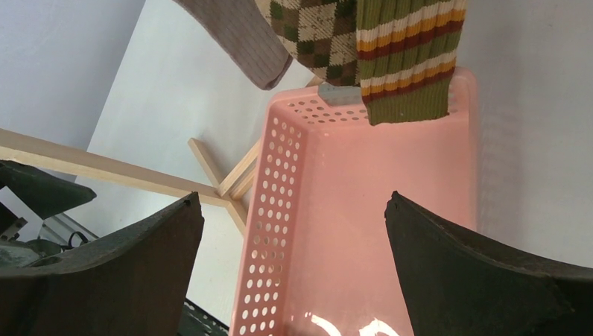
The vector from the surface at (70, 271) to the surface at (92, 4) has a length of 897 mm.
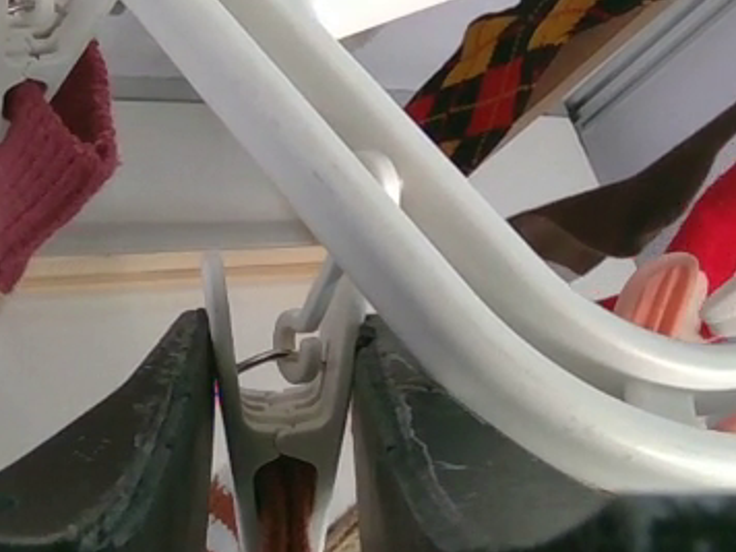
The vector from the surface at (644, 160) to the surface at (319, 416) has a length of 865 mm.
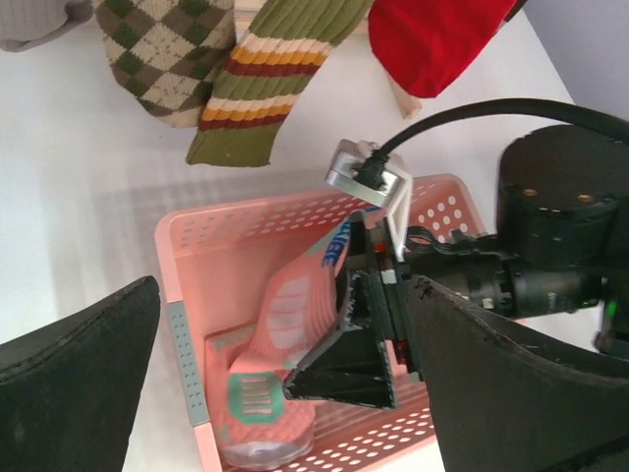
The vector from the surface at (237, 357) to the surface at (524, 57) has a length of 658 mm.
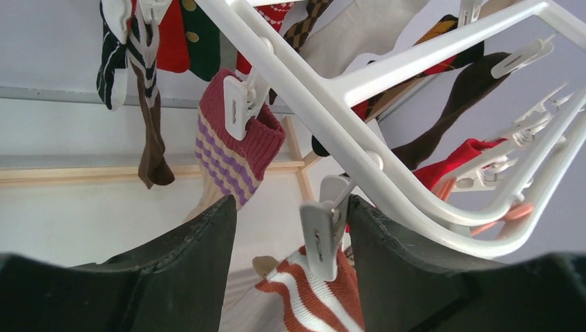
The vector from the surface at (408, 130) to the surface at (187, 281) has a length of 912 mm.
